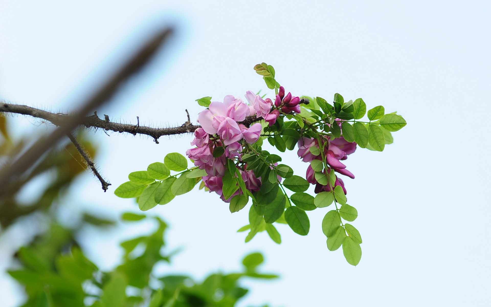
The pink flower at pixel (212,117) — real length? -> 2.6 cm.
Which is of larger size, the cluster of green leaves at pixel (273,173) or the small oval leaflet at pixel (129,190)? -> The cluster of green leaves.
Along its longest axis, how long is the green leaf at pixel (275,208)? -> 3.3 cm.
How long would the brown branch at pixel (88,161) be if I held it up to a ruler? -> 5.5 cm.
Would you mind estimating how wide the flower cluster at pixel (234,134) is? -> 7.5 cm.
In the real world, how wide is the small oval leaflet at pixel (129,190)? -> 1.6 cm.
